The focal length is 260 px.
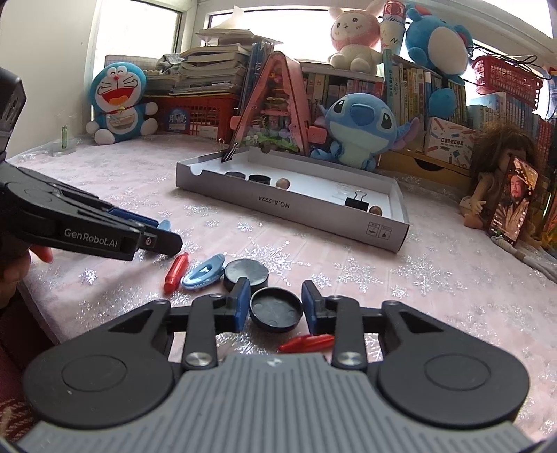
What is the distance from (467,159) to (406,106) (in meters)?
0.20

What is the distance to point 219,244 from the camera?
23.1 cm

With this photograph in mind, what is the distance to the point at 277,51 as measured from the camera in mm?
440

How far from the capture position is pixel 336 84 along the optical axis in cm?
57.1

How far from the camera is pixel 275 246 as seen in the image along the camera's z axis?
0.794 ft

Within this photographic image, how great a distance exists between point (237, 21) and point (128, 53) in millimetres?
384

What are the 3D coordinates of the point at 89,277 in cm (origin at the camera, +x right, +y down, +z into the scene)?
(-14.3, 4.3, 15.8)

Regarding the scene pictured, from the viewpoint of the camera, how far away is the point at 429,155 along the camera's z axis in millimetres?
508

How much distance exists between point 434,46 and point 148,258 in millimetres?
716

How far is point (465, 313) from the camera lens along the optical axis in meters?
0.17

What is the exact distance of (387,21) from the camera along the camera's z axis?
19.16 inches

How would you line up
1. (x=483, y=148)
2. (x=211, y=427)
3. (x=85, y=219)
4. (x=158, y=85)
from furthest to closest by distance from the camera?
(x=158, y=85) → (x=483, y=148) → (x=85, y=219) → (x=211, y=427)

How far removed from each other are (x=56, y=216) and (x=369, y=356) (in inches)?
7.38

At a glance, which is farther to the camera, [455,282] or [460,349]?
[455,282]

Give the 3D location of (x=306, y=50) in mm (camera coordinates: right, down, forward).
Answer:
(96, -546, 690)

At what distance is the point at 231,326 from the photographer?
9.4cm

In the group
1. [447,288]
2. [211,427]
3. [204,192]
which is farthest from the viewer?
[204,192]

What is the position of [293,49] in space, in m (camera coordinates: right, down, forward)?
(0.056, -0.558, 0.706)

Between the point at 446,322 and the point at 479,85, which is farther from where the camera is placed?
the point at 479,85

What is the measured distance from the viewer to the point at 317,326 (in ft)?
0.30

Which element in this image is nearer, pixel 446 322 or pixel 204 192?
pixel 446 322

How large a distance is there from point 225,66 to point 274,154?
299 millimetres

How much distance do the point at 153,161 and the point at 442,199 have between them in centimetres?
60.3
